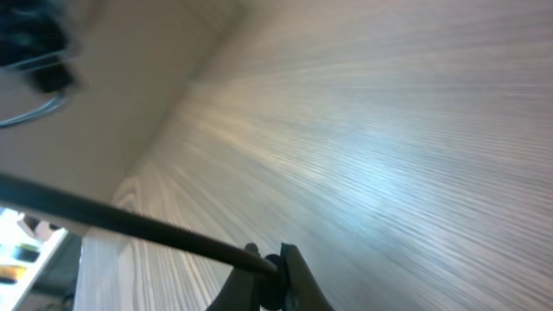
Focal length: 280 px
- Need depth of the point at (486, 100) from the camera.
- I'd say 6.8 inches.
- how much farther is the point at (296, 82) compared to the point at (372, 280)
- 7.3 inches, approximately.
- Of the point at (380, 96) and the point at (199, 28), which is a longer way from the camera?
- The point at (199, 28), by depth.
